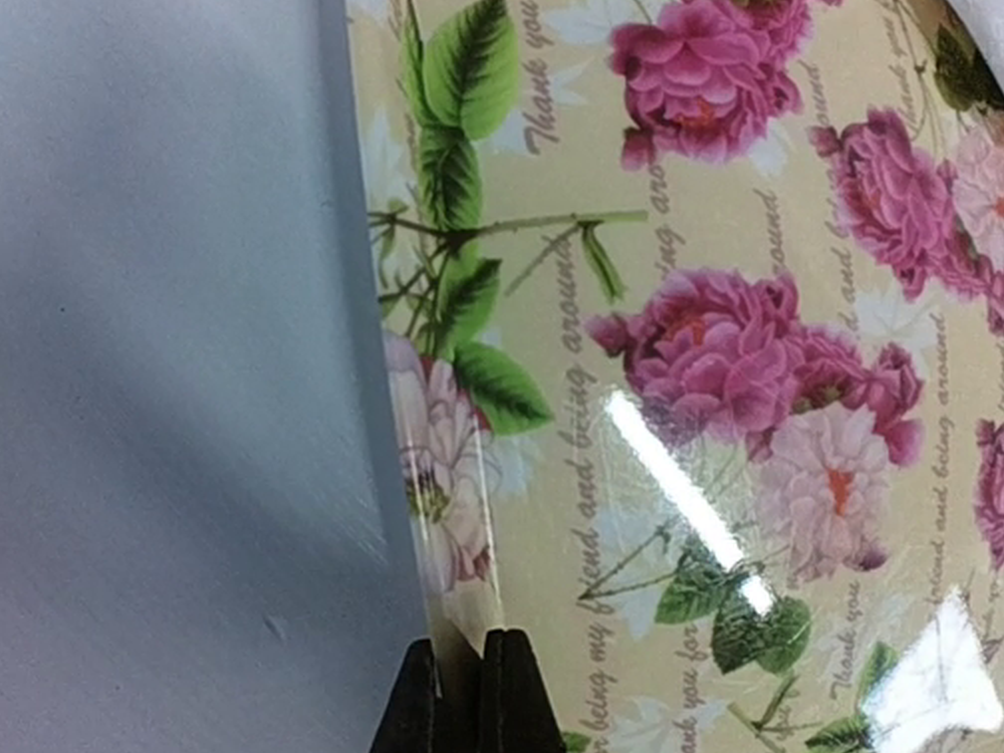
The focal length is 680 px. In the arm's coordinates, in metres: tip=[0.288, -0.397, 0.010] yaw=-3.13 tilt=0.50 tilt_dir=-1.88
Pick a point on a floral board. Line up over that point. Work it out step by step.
Floral board: at (750, 307)
Where the gripper would land: (464, 645)
Error right in the picture ≈ 0.047 m
Error up in the picture ≈ 0.054 m
Picture right, in the arm's axes = (cos(yaw), sin(yaw)) = (cos(-3.13), sin(-3.13)) = (-1.000, -0.012)
Picture up, in the arm's axes = (-sin(yaw), cos(yaw)) = (0.012, -1.000)
Move = error right × picture right + error up × picture up = 0.047 × (-1.000, -0.012) + 0.054 × (0.012, -1.000) = (-0.046, -0.055) m
Target = tip + move = (0.288, -0.397) + (-0.046, -0.055) = (0.242, -0.452) m
Length of the move = √((-0.046)² + (-0.055)²) = 0.072 m
Lined up before moving (within 0.02 m)? 0.072 ≥ 0.02, so no
